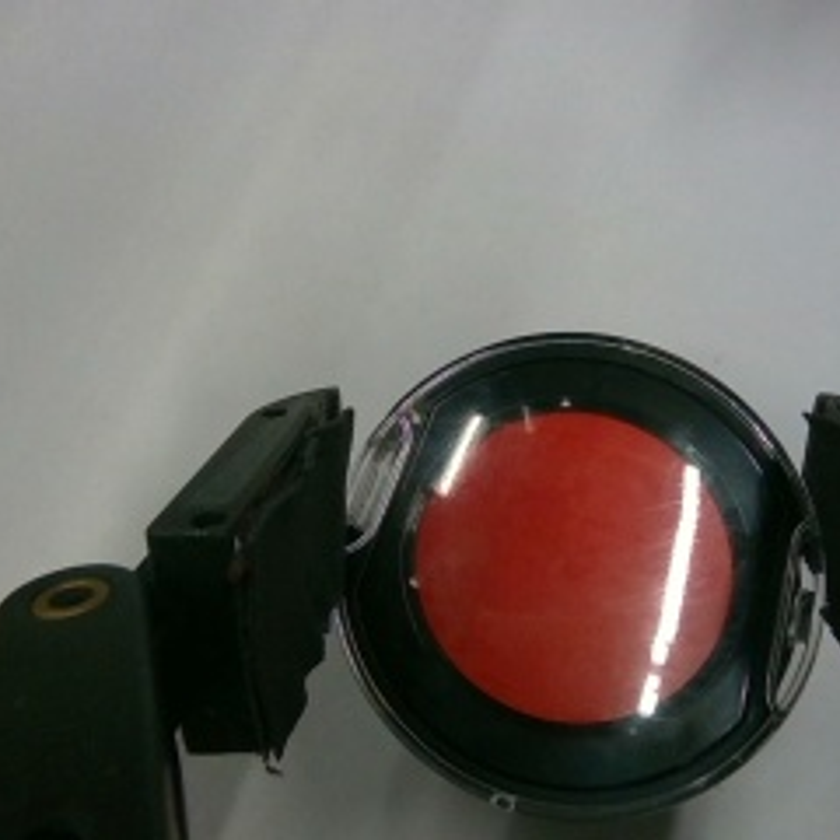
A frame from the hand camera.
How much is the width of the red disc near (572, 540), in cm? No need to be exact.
3
